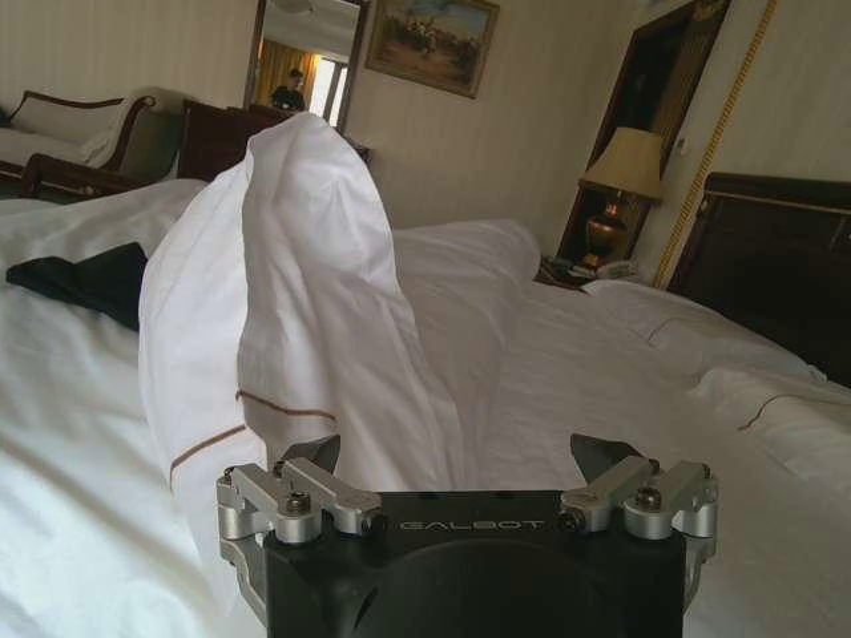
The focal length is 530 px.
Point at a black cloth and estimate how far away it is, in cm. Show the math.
Location: (285, 99)
Endpoints: (271, 96), (303, 100)
Size in pixels = sqrt((303 - 271)^2 + (100 - 96)^2) = 32 px
True size: about 21.6 cm
Distance = focal length * true size / size in pixels = 530 * 21.6 / 32 = 357.8 cm
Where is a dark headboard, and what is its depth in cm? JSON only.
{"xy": [766, 258], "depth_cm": 180.7}
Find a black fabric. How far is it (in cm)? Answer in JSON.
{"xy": [104, 282], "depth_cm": 79.5}
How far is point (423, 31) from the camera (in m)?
3.508
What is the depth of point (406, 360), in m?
0.519
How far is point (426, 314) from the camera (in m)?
0.735
